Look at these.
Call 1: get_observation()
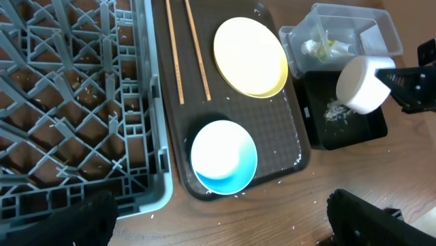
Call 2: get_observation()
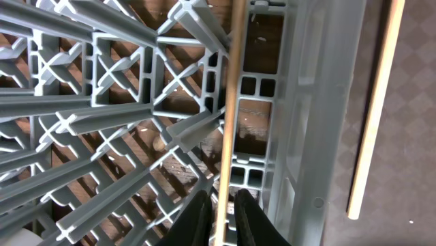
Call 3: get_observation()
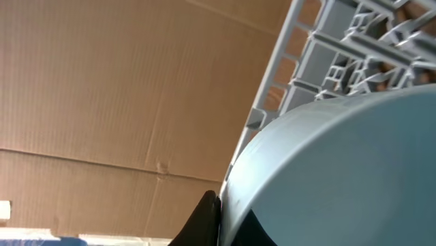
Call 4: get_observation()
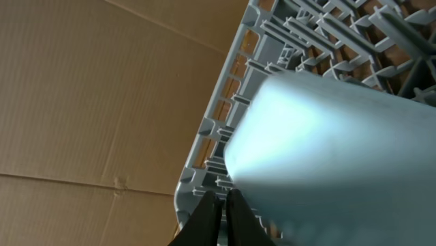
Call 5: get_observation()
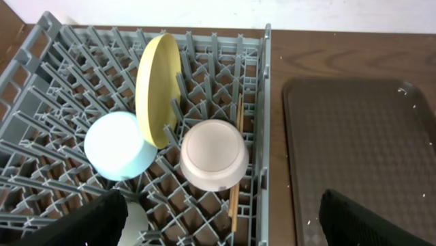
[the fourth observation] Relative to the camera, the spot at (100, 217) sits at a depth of 0.54 metres.
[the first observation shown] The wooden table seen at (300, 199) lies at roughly 0.47 metres from the camera.
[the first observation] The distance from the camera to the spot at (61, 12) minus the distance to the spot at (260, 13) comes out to -0.22 metres.
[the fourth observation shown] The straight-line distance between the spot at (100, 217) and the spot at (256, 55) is 0.52 metres.
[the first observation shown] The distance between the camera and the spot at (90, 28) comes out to 0.35 metres.
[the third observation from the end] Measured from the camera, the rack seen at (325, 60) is 0.31 metres away.
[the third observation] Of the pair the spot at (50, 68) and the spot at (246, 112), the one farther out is the spot at (246, 112).
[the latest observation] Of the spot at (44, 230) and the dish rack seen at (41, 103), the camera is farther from the dish rack seen at (41, 103).
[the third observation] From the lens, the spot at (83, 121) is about 0.47 metres away.
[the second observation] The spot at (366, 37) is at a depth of 0.15 metres.
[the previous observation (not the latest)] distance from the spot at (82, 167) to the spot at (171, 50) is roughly 0.33 metres
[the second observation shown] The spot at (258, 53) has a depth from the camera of 0.16 metres.
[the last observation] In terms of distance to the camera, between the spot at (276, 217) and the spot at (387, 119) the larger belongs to the spot at (387, 119).
